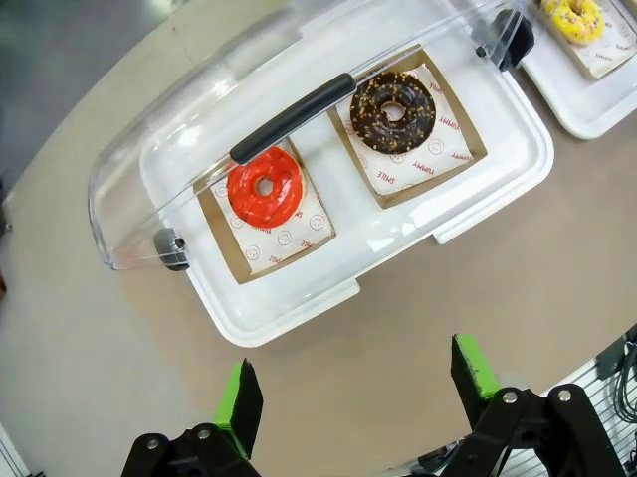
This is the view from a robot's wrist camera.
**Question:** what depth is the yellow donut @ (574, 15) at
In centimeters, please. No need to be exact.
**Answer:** 30cm

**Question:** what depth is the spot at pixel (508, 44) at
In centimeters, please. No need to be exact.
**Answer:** 29cm

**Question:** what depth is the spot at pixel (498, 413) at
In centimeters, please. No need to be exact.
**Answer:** 8cm

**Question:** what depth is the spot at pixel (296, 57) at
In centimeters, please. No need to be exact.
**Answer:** 40cm

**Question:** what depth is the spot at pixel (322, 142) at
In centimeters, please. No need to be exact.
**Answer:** 41cm

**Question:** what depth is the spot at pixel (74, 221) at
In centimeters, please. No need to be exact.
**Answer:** 69cm

